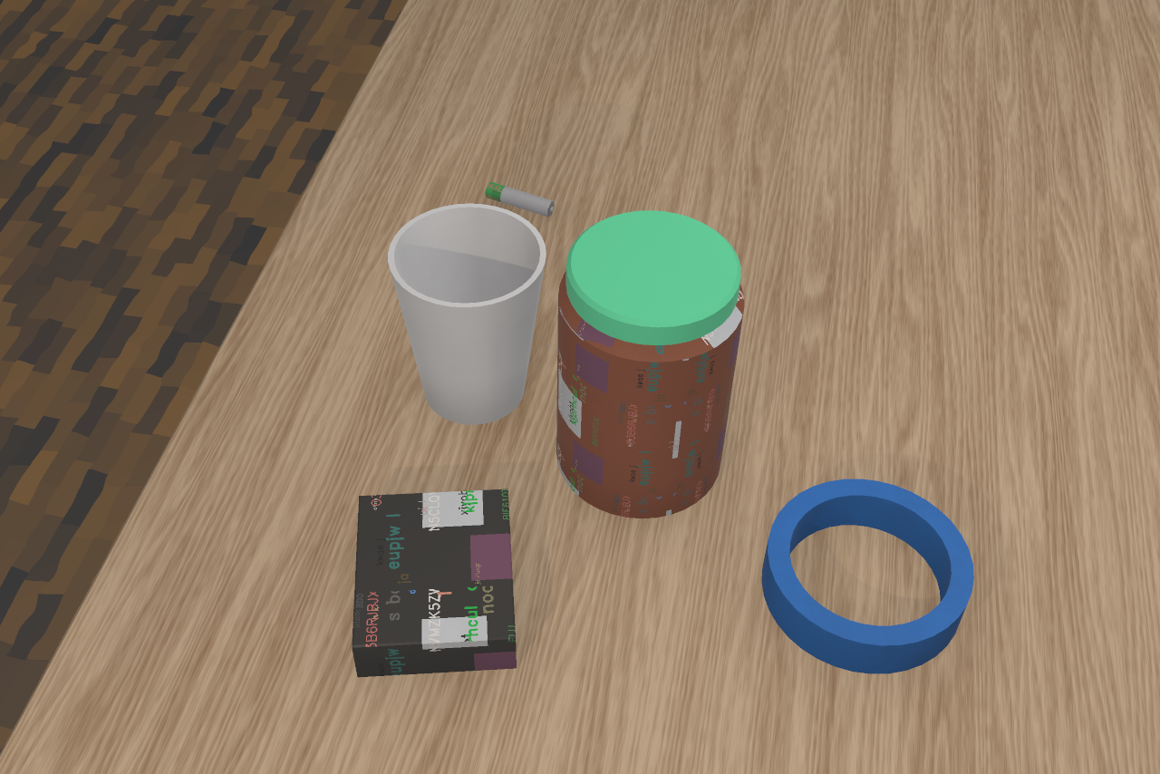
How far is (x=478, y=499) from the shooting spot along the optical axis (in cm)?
64.8

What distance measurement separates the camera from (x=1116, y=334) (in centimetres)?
77.5

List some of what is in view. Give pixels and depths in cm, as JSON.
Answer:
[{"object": "box", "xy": [433, 584], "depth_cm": 61.3}]

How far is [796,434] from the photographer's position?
28.21 inches

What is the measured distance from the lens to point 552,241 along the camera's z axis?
822 millimetres

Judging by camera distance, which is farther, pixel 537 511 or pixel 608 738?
pixel 537 511

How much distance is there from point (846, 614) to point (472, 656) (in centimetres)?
18.0

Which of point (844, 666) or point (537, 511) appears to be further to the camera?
point (537, 511)

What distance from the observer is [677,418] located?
0.62 metres

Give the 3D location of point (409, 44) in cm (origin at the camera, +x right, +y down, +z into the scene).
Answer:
(-12.4, -24.9, 97.0)

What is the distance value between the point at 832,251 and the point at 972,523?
21.4 centimetres

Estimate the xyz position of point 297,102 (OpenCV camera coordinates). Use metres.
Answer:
(-0.533, -0.536, 2.515)

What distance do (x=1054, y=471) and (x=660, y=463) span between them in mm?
221

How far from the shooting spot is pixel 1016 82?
3.123 ft

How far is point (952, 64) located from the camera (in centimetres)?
96.6

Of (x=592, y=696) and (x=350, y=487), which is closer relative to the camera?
(x=592, y=696)

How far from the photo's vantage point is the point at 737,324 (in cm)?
60.4

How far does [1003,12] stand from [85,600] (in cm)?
78.0
